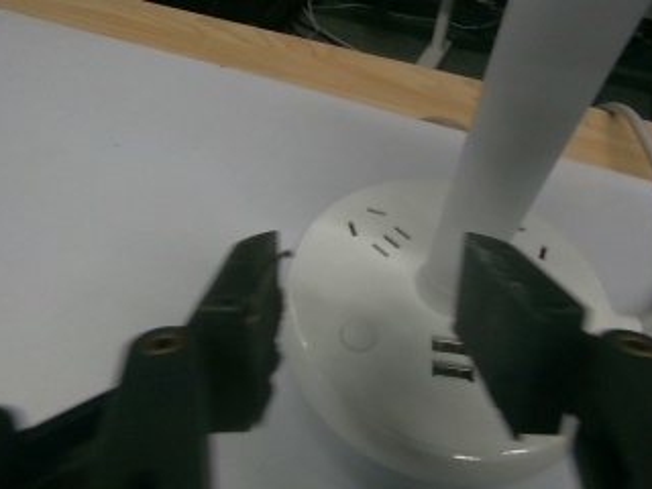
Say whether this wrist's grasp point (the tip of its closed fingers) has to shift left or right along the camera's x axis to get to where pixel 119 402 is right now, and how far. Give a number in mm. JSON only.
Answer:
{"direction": "left", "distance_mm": 35}

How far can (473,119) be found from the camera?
0.348ft

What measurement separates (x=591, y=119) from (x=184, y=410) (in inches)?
12.60

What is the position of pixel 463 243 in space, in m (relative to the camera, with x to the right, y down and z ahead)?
(0.032, 0.000, 0.104)

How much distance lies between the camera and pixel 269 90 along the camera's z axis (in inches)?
11.08

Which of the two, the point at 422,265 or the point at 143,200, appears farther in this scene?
the point at 143,200

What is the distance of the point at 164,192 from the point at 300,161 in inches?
2.86

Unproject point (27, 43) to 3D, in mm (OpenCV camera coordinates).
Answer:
(-208, -140, 305)

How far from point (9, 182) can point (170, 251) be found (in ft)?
0.33

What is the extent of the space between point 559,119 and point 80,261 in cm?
19.0

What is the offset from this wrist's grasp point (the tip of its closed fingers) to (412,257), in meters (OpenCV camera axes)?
(0.023, -0.004, 0.052)

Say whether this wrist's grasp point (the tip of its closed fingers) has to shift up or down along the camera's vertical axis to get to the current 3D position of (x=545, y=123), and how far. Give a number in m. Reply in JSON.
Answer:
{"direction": "up", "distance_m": 0.034}

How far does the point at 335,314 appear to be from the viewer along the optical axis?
149 millimetres

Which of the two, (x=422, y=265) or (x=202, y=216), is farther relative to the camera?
(x=202, y=216)

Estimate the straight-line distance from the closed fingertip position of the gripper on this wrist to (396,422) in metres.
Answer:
0.05

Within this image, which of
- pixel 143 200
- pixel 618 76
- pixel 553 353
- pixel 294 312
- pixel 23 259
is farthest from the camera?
pixel 618 76

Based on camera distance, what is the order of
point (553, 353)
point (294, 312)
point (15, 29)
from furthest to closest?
point (15, 29), point (294, 312), point (553, 353)

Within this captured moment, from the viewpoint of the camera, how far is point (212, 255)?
19.9 centimetres

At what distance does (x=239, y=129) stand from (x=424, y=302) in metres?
0.16

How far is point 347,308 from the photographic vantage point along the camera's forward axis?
15.0cm

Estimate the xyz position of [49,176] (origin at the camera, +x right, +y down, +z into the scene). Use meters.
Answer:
(-0.142, -0.035, 0.226)

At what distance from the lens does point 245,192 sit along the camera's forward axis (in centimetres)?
22.5

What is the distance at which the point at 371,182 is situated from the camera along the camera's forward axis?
0.23 meters

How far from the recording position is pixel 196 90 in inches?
10.97

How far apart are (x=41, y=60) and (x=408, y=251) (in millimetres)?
284

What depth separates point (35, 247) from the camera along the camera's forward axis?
0.645ft

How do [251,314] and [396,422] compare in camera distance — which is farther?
[396,422]
